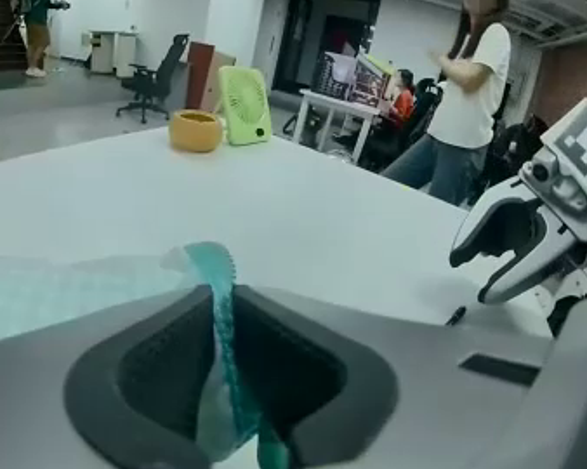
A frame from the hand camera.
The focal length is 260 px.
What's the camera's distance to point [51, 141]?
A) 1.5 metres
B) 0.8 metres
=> A) 1.5 metres
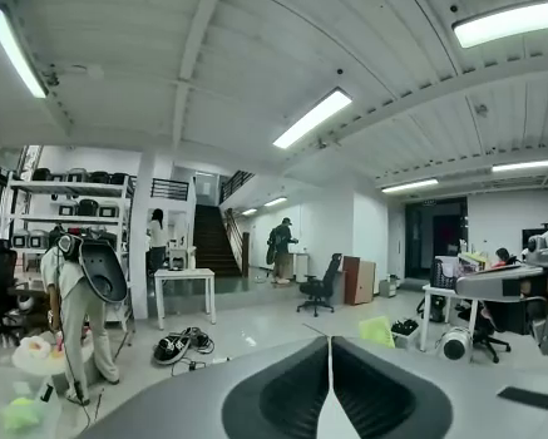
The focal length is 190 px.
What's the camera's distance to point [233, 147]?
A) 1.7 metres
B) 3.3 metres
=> B) 3.3 metres
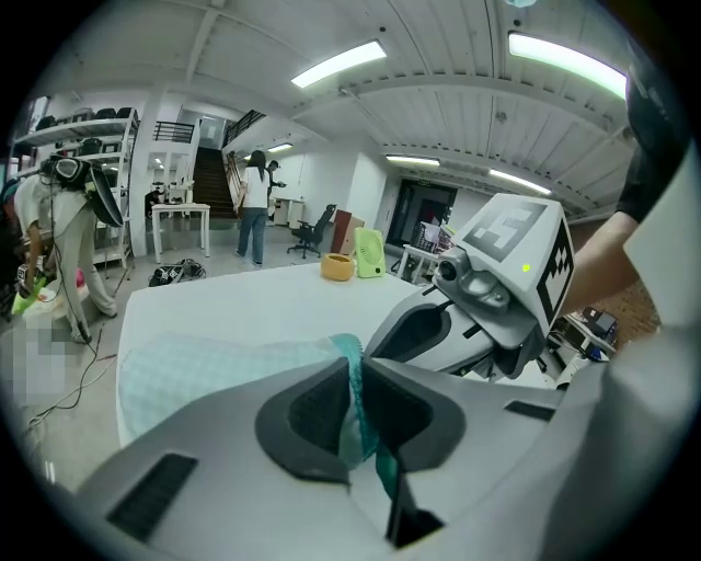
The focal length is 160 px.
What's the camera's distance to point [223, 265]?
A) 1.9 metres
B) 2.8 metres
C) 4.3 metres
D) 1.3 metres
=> A) 1.9 metres
